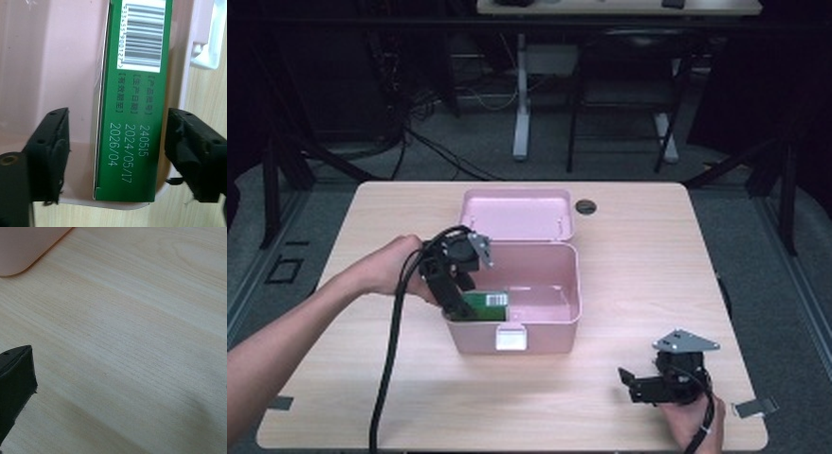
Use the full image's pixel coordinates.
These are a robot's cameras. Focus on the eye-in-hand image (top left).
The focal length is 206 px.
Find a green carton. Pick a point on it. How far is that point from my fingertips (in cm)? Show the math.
Where the fingertips would meet: at (117, 127), depth ~ 11.4 cm
Green carton: at (133, 94), depth ~ 9.1 cm
Forward = object depth - fingertip depth = 9.1 - 11.4 = -2.3 cm
Right of the fingertips ~ 0.5 cm
Down from the fingertips ~ -1.6 cm
Distance = sqrt(forward**2 + right**2 + down**2) = sqrt((-2.3)**2 + 0.5**2 + (-1.6)**2) = 2.8 cm
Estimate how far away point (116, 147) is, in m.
0.090
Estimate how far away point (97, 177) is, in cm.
9.6
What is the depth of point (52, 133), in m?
0.078
